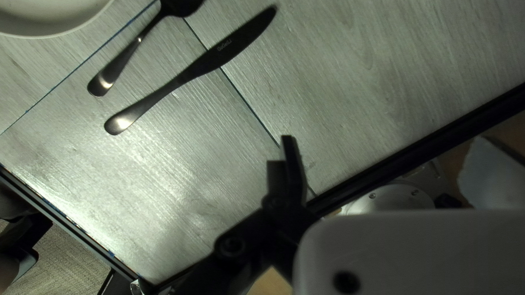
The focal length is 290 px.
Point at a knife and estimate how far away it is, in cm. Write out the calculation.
Position in the image: (236, 42)
Endpoints: (107, 132), (274, 16)
Span in the image = √((274 - 107)² + (132 - 16)²) = 203 px
Physical span ≈ 24.0 cm
Distance = focal length · physical span / span in the image = 290 · 24.0 / 203 = 34.3 cm
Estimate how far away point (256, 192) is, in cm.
40.3
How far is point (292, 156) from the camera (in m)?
0.13
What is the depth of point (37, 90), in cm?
33.9
